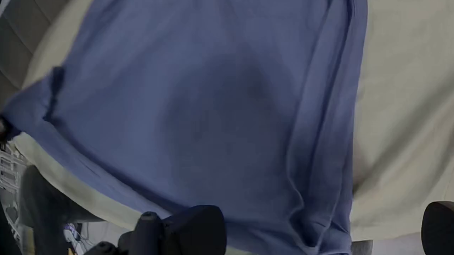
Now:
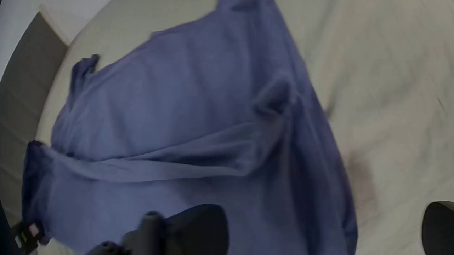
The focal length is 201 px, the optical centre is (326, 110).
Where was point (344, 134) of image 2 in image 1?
[374, 2]
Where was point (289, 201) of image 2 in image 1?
[335, 15]
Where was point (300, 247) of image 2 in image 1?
[335, 38]
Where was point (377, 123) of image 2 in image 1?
[394, 5]
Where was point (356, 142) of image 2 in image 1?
[380, 7]
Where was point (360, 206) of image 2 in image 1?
[377, 32]
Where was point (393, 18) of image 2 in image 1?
out of view
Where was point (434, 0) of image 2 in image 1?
out of view
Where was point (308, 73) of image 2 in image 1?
out of view
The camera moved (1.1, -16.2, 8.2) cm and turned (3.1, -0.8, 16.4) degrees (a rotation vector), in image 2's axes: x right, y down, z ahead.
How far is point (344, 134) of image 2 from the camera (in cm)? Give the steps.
Same point in image 1: (374, 2)
Lens distortion: too large to triangulate
Depth by eye ~ 16.2 cm
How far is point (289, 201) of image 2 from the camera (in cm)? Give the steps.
Same point in image 1: (335, 15)
Lens distortion: too large to triangulate
Depth by eye ~ 13.7 cm
